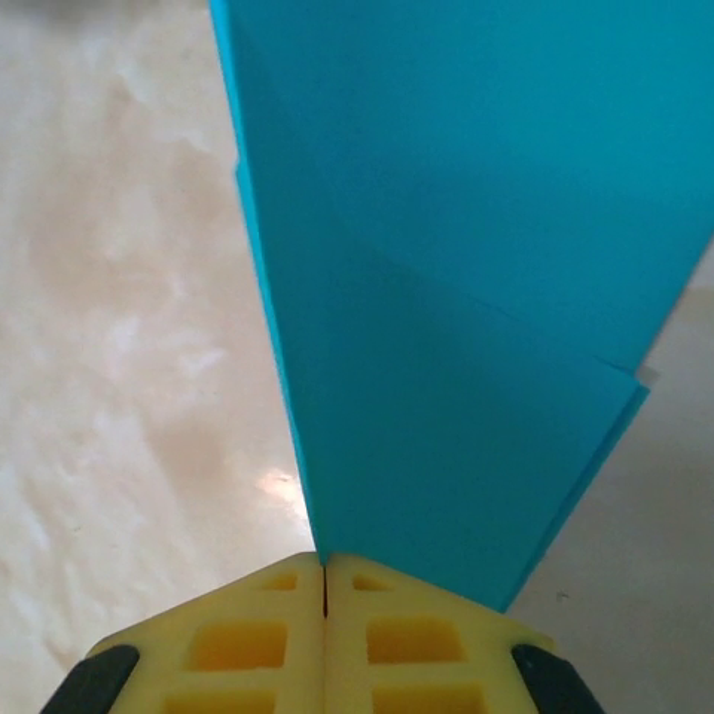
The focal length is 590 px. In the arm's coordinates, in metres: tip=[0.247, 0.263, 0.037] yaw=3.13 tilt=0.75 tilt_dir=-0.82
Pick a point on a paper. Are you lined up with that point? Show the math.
Paper: at (482, 283)
Spot straight below the gripper: (380, 555)
Gap right in the image: about 0.019 m
Gap up in the image: about 0.051 m
Image right, in the arm's axes = (cos(yaw), sin(yaw)) = (cos(3.13), sin(3.13)) = (-1.000, 0.012)
Image up, in the arm's axes = (-sin(yaw), cos(yaw)) = (-0.012, -1.000)
Move = gap right * image right + gap up * image up = 0.019 * (-1.000, 0.012) + 0.051 * (-0.012, -1.000) = (-0.020, -0.051) m
Goal = tip + move = (0.247, 0.263) + (-0.020, -0.051) = (0.227, 0.212) m
Length of the move = sqrt((-0.020)^2 + (-0.051)^2) = 0.055 m
Lined up (within 0.02 m)? 0.055 >= 0.02, so no
